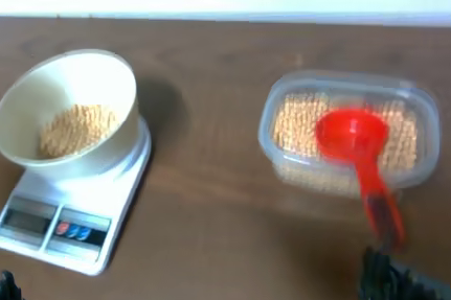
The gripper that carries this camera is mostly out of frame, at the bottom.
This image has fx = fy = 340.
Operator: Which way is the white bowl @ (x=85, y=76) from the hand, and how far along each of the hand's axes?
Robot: Should be 12 cm to the left, 0 cm up and 37 cm forward.
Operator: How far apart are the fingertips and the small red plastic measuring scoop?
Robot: Around 31 cm, I'd say.
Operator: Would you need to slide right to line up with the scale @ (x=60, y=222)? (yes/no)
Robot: No.
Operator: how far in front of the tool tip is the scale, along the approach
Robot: The scale is 26 cm ahead.
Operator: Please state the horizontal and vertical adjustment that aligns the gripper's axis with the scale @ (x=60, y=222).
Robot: Aligning the claw with the scale @ (x=60, y=222) in the gripper frame takes 14 cm to the left and 14 cm down.
